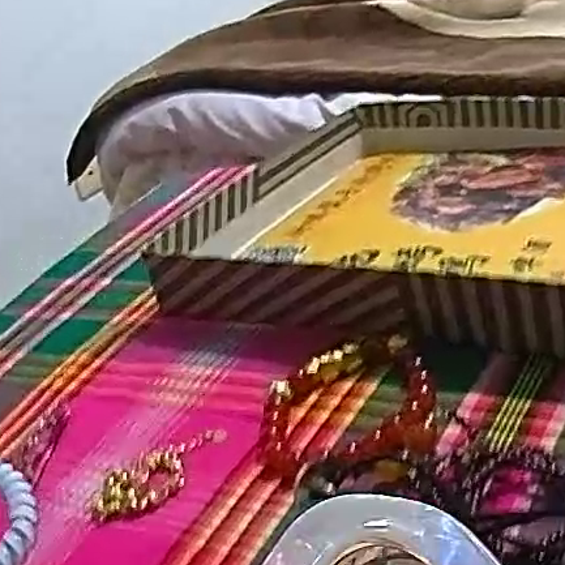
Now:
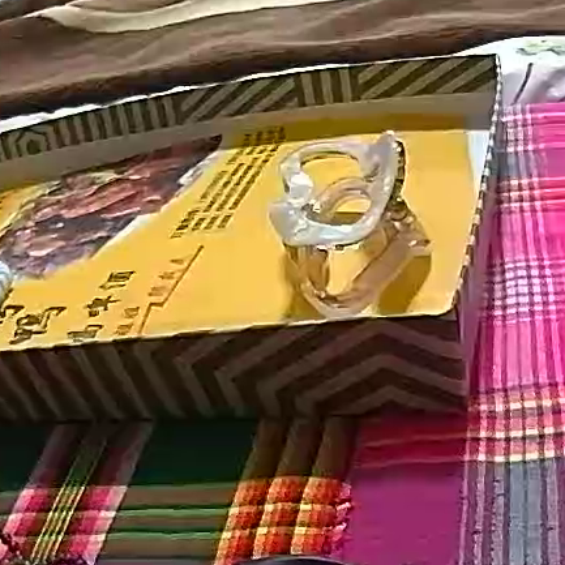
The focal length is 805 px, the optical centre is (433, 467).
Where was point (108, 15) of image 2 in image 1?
[446, 17]
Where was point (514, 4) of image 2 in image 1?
out of view
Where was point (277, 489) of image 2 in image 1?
out of view
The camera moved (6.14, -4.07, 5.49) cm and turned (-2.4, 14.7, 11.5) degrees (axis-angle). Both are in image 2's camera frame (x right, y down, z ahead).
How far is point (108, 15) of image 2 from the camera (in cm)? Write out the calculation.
Match in image 1: (446, 17)
Lens distortion: too large to triangulate
Depth by eye ≈ 82.9 cm
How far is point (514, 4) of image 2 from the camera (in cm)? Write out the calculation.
Match in image 1: out of view, so can't triangulate
Depth by eye ≈ 74.6 cm
